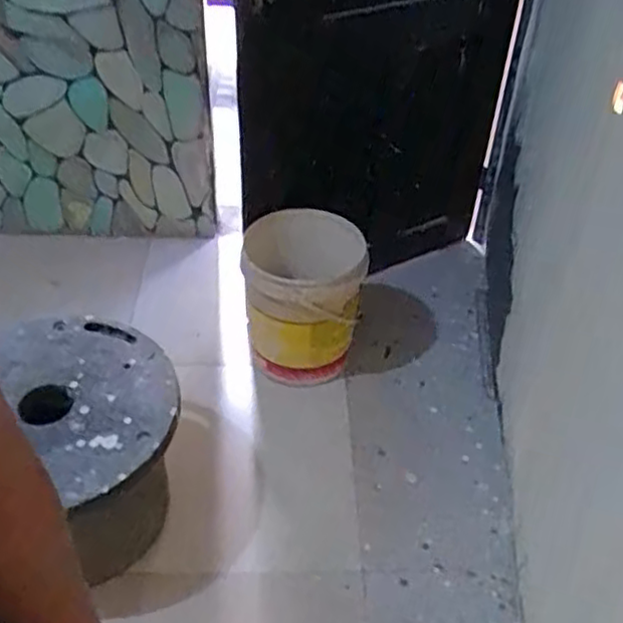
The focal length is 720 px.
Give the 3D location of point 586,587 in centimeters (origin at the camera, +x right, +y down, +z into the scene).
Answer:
(66.4, 66.6, 176.4)

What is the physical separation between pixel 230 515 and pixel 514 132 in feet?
3.892

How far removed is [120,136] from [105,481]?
1.157 m

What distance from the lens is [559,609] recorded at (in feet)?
5.772

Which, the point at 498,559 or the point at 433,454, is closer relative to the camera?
the point at 498,559

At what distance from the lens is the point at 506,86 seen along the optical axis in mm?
1761

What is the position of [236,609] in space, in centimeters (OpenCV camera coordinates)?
(-15.0, 59.4, 145.3)

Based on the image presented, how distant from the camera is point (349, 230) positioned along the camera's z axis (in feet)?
5.664

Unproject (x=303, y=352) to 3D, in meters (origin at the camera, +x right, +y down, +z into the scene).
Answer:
(-0.019, 0.101, 1.800)

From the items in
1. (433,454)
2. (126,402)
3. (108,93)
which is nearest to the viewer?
(126,402)

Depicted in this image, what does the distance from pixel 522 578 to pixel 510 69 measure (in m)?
1.128

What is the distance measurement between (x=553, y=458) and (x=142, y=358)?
43.53 inches

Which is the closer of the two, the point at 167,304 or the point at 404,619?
the point at 404,619

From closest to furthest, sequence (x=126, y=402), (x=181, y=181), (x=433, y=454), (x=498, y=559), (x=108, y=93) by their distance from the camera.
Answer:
(x=126, y=402) → (x=498, y=559) → (x=433, y=454) → (x=108, y=93) → (x=181, y=181)

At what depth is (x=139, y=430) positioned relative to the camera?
1.343m

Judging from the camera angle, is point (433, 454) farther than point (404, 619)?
Yes

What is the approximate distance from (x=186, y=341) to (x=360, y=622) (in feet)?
3.185

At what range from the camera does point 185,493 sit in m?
1.585

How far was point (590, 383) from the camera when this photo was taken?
183.3 cm

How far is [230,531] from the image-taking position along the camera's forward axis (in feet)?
5.187

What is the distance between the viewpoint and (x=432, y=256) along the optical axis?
237.7 cm

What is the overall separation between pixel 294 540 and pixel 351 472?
22.2 centimetres

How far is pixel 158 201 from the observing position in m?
2.198
